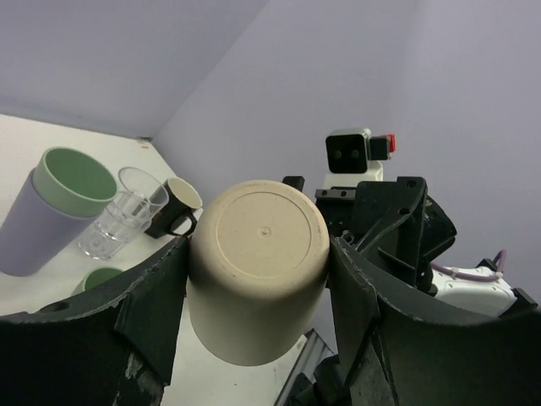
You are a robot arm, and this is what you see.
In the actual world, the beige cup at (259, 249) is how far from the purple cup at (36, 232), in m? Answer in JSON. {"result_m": 0.352}
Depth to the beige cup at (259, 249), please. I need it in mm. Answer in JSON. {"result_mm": 126}
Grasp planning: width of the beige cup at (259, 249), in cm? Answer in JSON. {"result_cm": 5.4}
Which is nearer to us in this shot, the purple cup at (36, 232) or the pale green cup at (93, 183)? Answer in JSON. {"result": "purple cup"}
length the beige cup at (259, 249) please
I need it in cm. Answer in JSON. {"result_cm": 8.8}
